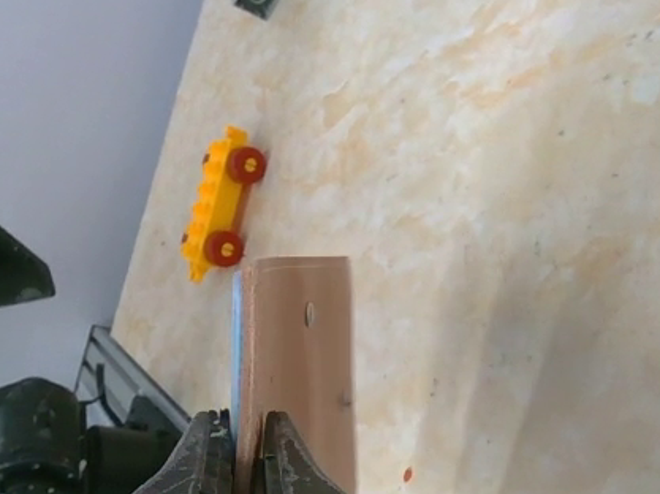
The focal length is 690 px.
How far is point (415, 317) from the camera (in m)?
0.338
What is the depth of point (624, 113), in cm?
26.0
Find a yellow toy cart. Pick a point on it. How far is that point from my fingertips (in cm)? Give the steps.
Where the fingertips would meet: at (248, 425), depth ≈ 14.9 cm
Yellow toy cart: at (222, 200), depth ≈ 50.9 cm
Forward = object depth - fingertip depth = 50.9 - 14.9 = 36.0 cm
Right of the fingertips ≈ -2.9 cm
Down from the fingertips ≈ -11.7 cm
Total distance = √(forward² + right² + down²) = √(36.0² + (-2.9)² + (-11.7)²) = 38.0 cm
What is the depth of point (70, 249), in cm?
76.8
